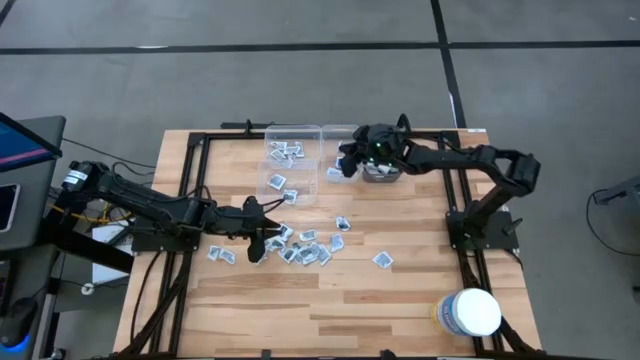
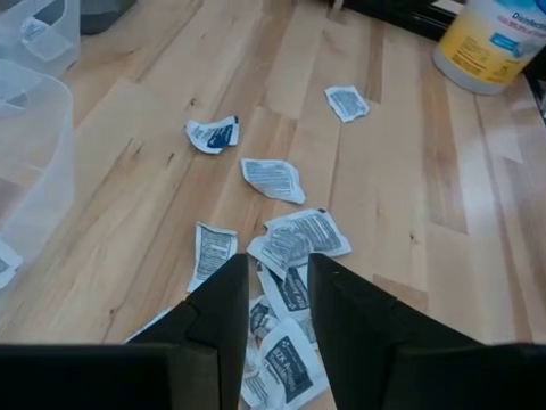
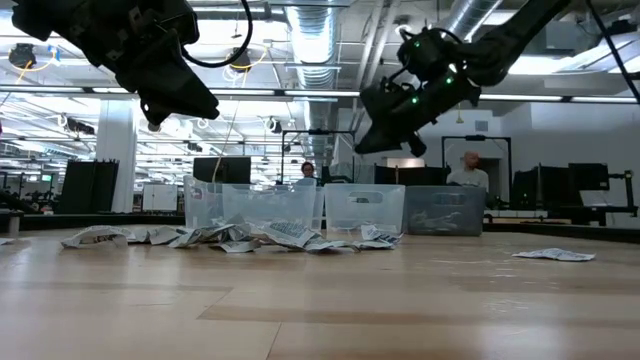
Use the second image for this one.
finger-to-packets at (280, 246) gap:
15.4 centimetres.
